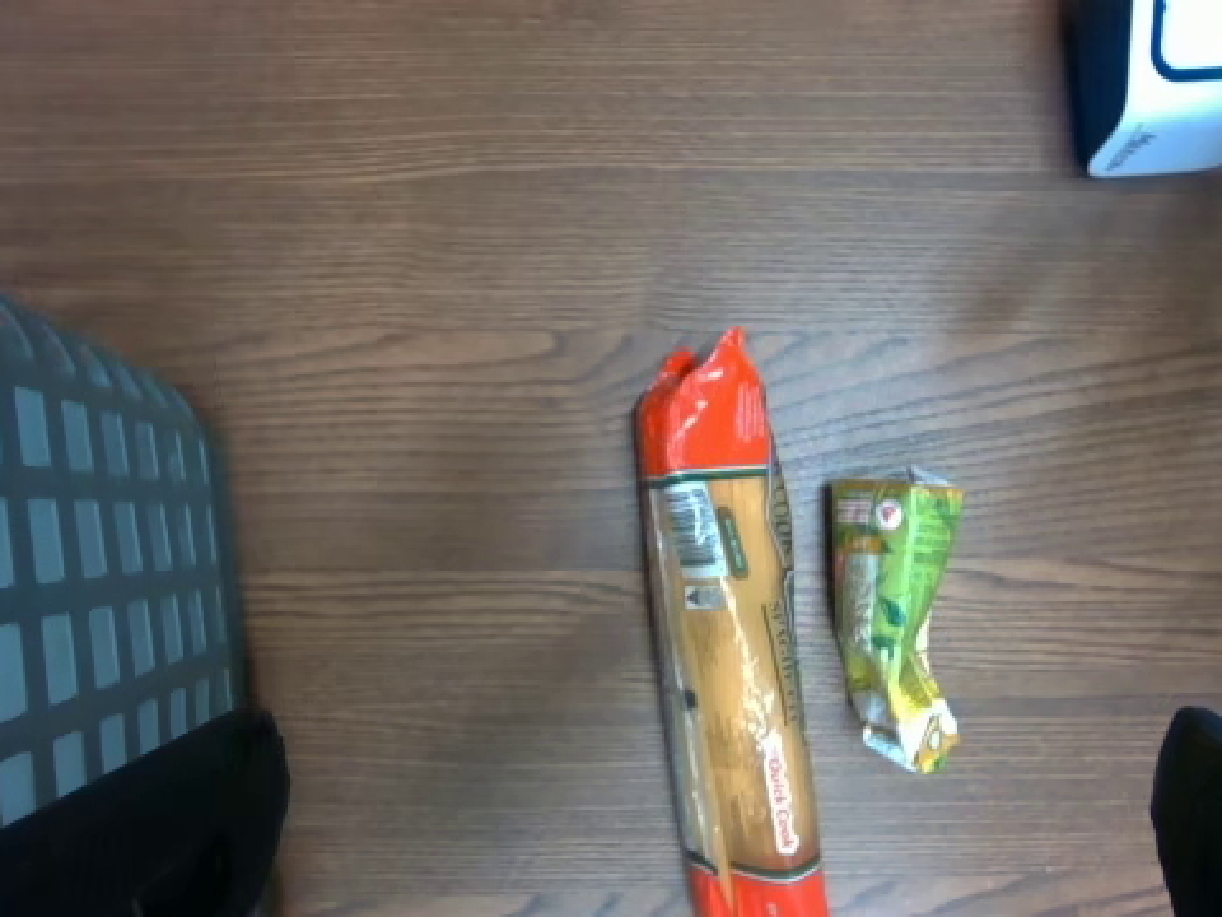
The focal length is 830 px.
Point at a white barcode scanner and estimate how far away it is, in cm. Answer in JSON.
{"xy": [1187, 64], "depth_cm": 39.5}
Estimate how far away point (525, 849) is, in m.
0.412
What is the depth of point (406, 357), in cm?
42.5
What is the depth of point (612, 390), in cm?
43.1
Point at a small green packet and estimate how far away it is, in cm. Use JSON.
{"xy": [897, 513], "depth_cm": 37.8}
